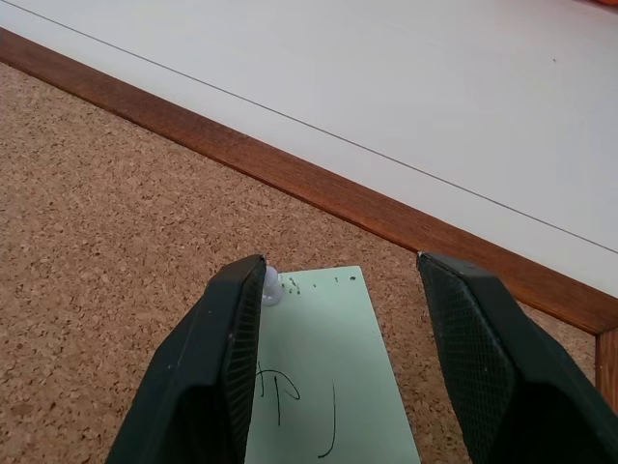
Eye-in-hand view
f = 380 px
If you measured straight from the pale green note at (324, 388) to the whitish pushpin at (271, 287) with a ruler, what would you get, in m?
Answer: 0.032
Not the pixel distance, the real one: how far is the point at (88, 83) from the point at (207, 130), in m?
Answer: 0.059
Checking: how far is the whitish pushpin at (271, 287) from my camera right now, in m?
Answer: 0.113
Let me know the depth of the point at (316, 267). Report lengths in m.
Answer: 0.123
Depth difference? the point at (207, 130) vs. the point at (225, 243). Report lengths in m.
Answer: 0.028
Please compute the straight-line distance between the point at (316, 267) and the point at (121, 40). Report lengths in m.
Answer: 0.175
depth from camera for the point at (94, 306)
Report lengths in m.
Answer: 0.106
